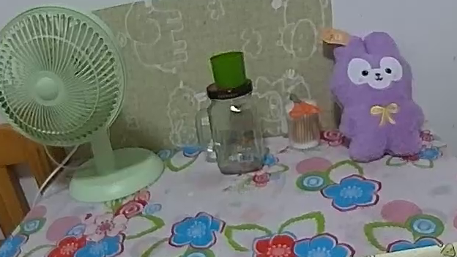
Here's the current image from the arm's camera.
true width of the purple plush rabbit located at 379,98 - 13 cm.
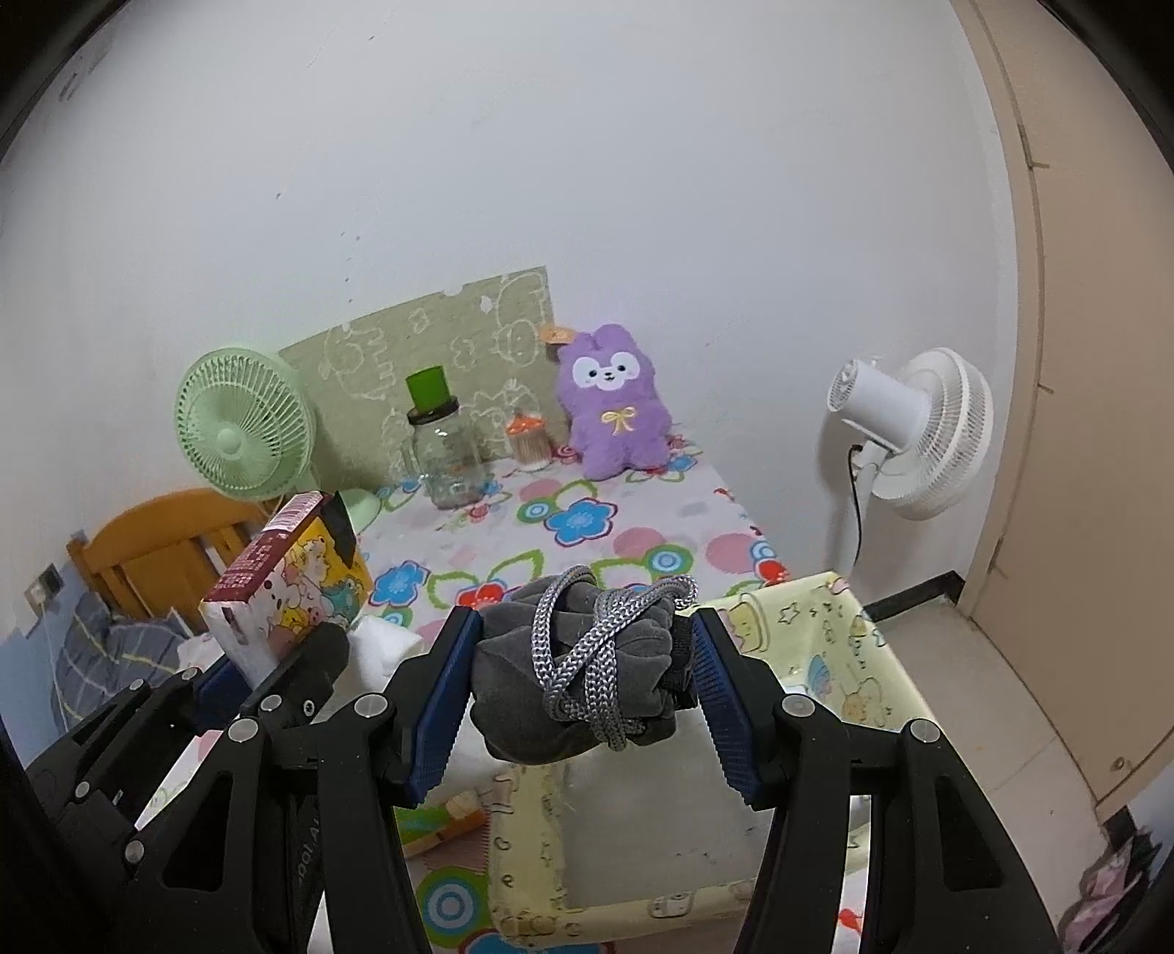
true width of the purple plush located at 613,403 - 13 cm.
